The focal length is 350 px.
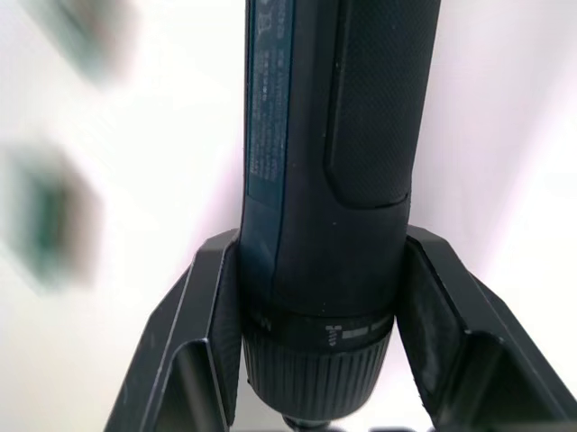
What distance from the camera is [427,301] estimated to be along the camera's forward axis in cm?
6.9

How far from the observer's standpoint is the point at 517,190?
0.124m

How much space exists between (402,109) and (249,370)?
7.2cm

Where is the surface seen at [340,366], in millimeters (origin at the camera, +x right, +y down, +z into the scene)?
(12, 34, 78)

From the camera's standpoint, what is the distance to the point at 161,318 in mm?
63

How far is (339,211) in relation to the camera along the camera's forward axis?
0.066 meters

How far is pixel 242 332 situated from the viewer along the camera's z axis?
0.278 feet

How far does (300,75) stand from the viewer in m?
0.060

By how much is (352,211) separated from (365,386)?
4.6 cm

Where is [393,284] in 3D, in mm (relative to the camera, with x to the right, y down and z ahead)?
(23, 16, 77)

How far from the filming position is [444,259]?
72mm

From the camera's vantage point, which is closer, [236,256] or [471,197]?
[236,256]

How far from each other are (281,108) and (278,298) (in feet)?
0.126

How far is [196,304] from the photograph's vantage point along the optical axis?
0.064m

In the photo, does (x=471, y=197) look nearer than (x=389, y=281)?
No

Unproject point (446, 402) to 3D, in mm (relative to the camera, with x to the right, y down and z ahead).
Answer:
(29, 35, 65)

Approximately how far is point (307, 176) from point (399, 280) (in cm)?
3.5

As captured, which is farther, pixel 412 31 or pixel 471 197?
pixel 471 197

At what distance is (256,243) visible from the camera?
7.4 centimetres

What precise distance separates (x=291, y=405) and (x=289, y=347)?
0.059 ft

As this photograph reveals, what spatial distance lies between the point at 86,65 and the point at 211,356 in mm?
147
